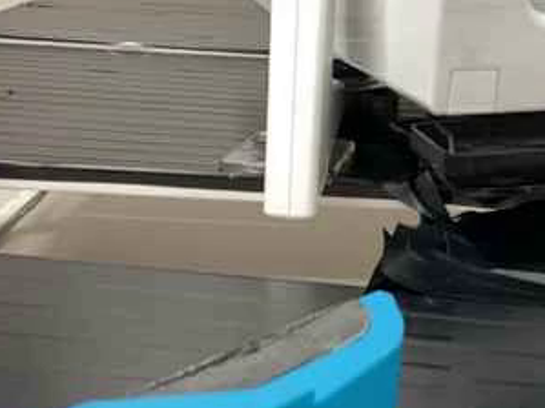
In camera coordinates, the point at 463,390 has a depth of 8.1 inches.
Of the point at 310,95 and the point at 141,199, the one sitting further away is the point at 141,199.
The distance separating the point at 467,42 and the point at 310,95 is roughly 2.1 inches.
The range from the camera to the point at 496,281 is 10.6 inches.
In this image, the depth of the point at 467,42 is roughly 10.0 inches.
